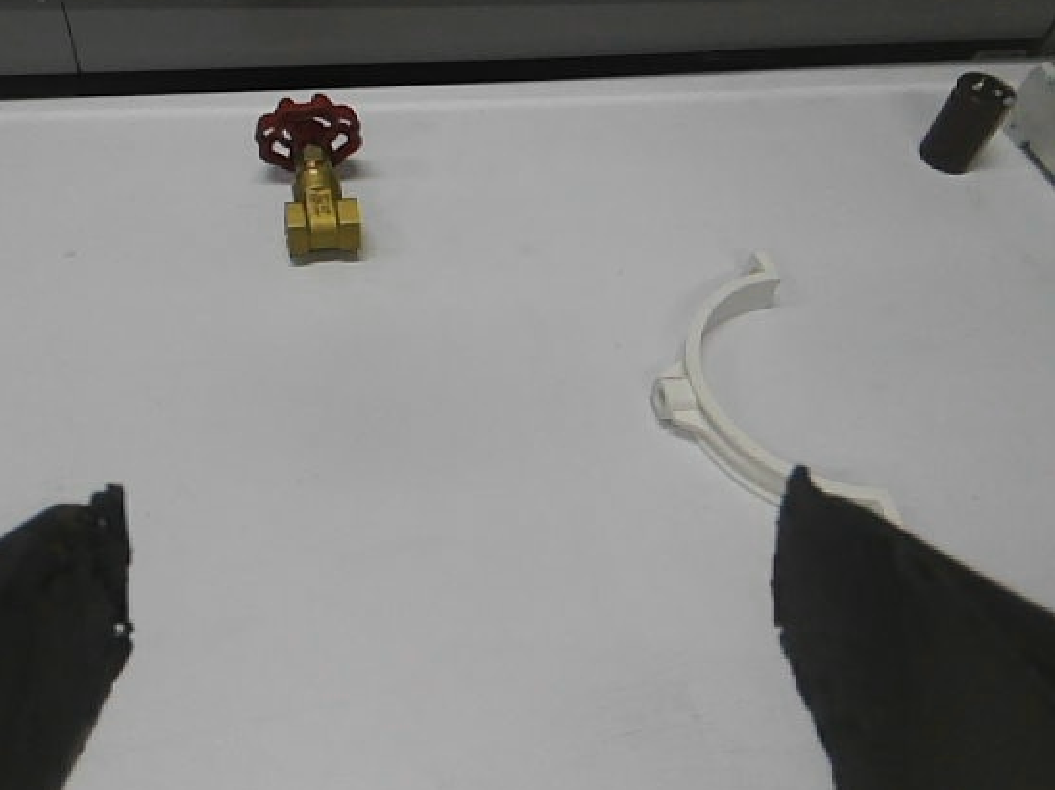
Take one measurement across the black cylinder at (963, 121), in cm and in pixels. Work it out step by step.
True size ≈ 2.9 cm
Endpoints: (941, 108), (989, 137)
Size in the image = √((989 − 941)² + (137 − 108)²) = 56 px
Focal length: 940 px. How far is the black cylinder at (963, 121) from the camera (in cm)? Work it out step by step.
Depth = focal length × true size ÷ size in the image = 940 × 2.9 ÷ 56 = 48.7 cm
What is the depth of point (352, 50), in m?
0.52
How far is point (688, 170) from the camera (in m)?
0.51
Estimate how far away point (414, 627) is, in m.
0.34
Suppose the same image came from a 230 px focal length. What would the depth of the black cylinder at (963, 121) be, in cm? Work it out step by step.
Depth = focal length × true size ÷ size in the image = 230 × 2.9 ÷ 56 = 11.9 cm
